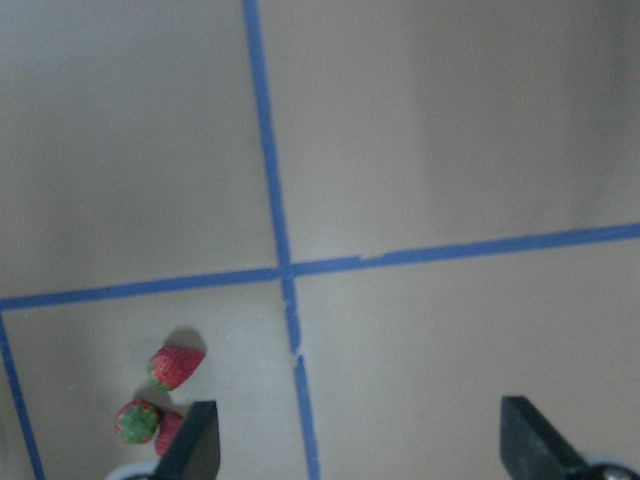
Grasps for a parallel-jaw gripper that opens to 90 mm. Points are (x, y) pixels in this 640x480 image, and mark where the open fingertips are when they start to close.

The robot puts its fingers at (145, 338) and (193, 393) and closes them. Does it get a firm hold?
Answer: Yes

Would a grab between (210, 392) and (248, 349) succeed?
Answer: No

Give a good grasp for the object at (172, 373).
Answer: [[152, 335], [203, 381]]

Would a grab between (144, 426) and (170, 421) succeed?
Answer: No

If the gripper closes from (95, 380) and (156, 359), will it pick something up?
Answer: No

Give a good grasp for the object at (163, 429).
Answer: [[141, 449], [155, 377]]

